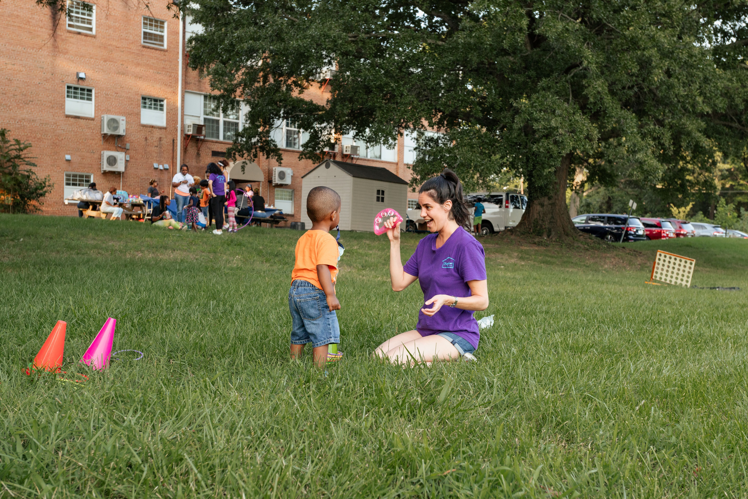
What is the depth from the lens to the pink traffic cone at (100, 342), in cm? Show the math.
Opposite edges: (115, 319), (86, 364)
Actual size parallel to the image plane ≈ 33.6 cm
Apparent size = √((115 − 86)² + (364 − 319)²) = 54 px
Focal length ≈ 590 px
Distance = focal length × actual size ÷ apparent size = 590 × 33.6 ÷ 54 = 367.1 cm
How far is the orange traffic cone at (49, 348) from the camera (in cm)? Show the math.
Opposite edges: (62, 320), (28, 374)
Actual size parallel to the image plane ≈ 39.1 cm
Apparent size = √((62 − 28)² + (374 − 320)²) = 64 px
Distance = focal length × actual size ÷ apparent size = 590 × 39.1 ÷ 64 = 360.5 cm
